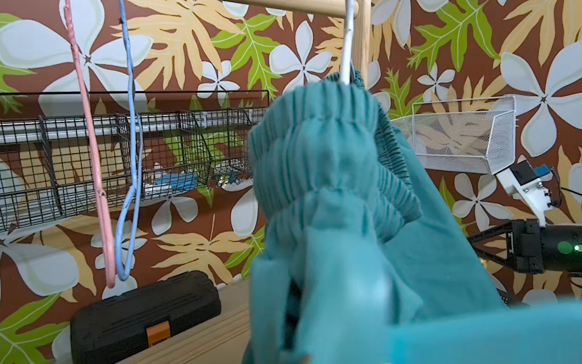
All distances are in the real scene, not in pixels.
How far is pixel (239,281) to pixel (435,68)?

approx. 72.8 cm

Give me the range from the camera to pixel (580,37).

approx. 57.9 cm

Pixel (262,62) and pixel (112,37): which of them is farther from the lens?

pixel (262,62)

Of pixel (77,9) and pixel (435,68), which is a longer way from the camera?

pixel (435,68)

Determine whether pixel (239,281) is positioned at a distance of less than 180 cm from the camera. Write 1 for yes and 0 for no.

1

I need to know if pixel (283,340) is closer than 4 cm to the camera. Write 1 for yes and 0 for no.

0

